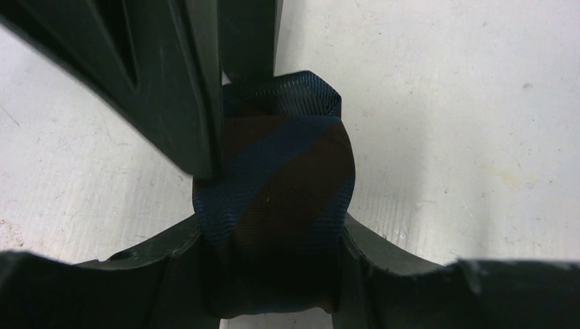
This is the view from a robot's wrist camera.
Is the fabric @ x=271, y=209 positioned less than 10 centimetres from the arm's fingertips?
Yes.
